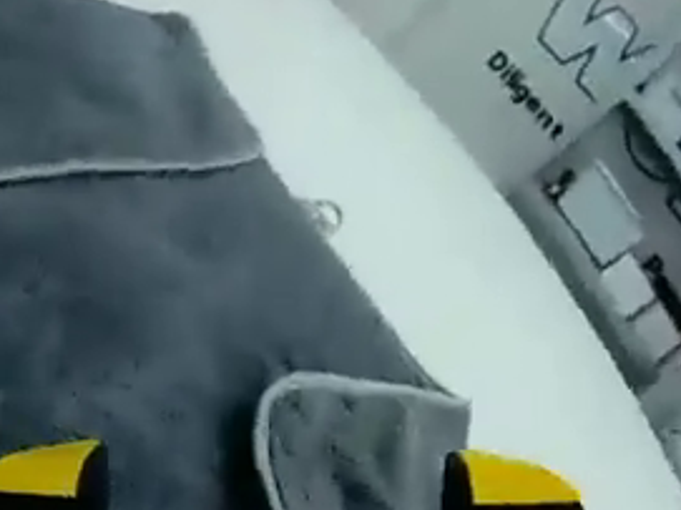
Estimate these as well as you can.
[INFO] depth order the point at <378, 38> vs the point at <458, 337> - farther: the point at <378, 38>
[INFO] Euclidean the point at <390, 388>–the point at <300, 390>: 2.5 inches
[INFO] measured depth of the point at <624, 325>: 81.3 inches
